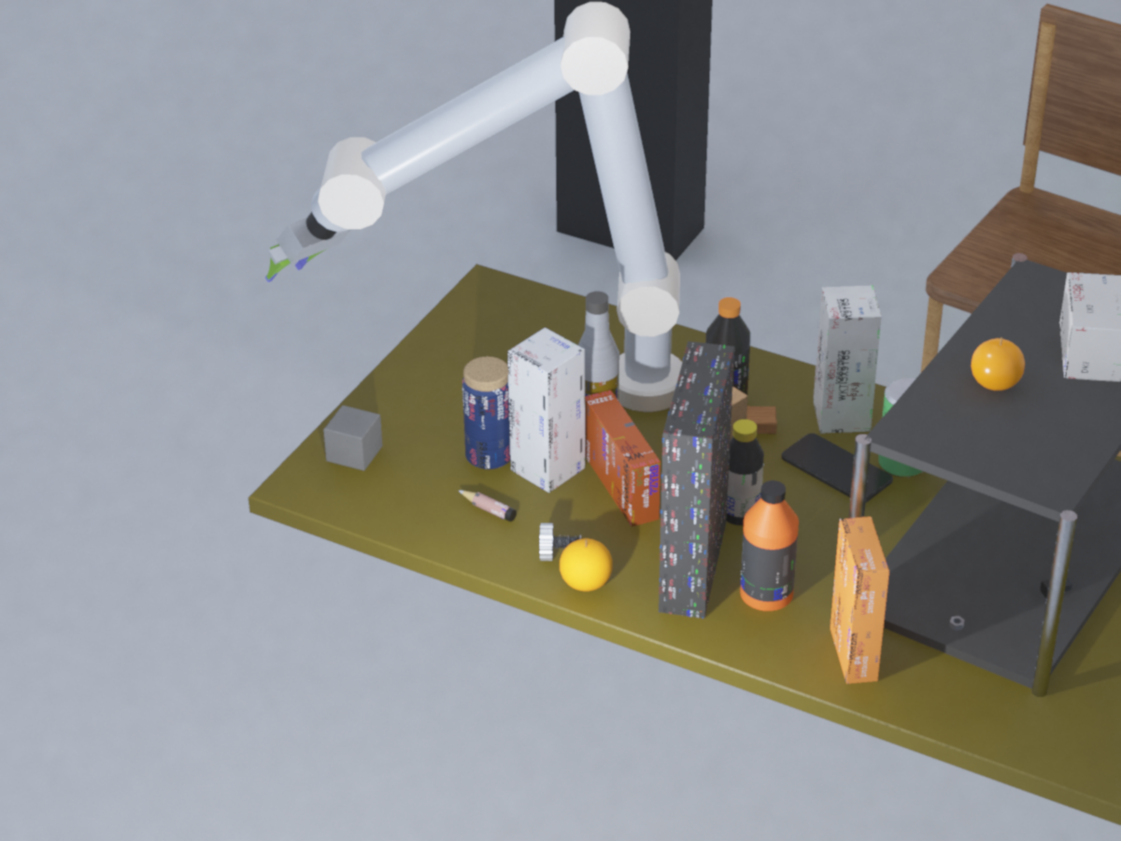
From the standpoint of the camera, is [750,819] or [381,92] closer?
[750,819]

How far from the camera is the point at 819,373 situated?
10.463ft

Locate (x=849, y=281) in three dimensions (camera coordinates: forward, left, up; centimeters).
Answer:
(509.8, -62.9, 30.2)

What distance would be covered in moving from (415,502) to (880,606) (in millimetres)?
674

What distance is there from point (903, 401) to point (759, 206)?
257.1 centimetres

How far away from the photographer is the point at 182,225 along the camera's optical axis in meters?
5.290

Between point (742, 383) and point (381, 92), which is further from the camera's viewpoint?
point (381, 92)

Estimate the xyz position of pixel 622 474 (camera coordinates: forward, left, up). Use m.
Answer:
(3.035, -0.080, -0.070)

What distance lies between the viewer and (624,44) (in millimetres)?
2922

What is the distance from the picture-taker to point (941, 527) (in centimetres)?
302.9

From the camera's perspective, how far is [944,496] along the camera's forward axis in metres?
3.077

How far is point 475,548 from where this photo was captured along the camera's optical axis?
3.024 m

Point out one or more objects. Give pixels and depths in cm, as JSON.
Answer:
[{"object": "marker", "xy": [490, 506], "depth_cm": 306.8}, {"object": "box", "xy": [621, 458], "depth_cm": 302.3}]

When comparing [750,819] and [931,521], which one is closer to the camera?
[931,521]

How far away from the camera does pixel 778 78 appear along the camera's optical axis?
5.785 metres

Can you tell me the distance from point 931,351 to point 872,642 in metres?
1.663

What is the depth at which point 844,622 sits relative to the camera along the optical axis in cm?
281.3

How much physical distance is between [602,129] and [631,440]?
0.402 m
